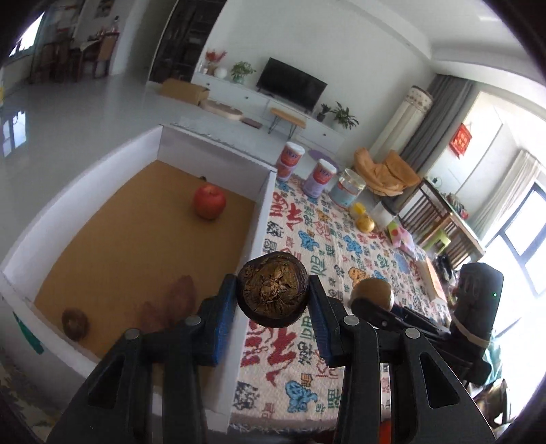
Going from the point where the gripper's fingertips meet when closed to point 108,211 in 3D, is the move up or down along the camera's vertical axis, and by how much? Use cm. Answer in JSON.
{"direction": "up", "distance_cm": 6.3}

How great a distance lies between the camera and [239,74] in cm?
234.4

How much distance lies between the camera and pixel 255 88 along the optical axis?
98.69 inches

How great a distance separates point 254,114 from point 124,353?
3024 mm

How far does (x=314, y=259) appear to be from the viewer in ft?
1.581

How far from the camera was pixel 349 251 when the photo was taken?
570 millimetres

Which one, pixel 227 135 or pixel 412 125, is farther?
pixel 412 125

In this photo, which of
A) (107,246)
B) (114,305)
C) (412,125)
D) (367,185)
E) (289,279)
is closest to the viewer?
(289,279)

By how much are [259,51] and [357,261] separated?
117.55 inches

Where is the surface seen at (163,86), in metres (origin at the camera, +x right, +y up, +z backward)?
(-1.444, 1.888, -2.112)

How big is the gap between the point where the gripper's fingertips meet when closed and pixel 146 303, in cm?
22.6

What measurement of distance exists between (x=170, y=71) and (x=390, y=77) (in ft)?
10.522

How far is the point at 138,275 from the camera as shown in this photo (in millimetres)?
271

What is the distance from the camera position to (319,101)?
252.8 centimetres

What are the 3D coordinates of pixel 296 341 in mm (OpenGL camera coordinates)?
(44, -195, -318)

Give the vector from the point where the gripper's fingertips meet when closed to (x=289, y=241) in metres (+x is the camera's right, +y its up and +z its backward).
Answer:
(0.045, 0.000, -0.358)

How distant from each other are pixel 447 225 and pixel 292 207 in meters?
3.097

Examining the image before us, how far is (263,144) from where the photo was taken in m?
2.223

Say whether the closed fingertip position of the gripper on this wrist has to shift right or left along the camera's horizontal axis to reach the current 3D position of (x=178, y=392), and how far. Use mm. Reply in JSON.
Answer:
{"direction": "left", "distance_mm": 26}

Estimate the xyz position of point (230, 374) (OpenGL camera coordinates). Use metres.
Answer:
(-0.038, -0.140, -0.161)

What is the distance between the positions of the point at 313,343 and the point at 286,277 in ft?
0.962

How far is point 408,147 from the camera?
2344 millimetres

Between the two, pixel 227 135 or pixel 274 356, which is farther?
pixel 227 135

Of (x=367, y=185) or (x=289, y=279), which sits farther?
(x=367, y=185)

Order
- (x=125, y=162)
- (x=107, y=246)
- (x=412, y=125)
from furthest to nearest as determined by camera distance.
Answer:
1. (x=412, y=125)
2. (x=125, y=162)
3. (x=107, y=246)

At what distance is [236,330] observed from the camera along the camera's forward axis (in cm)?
19.9

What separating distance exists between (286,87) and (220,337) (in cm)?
307.8
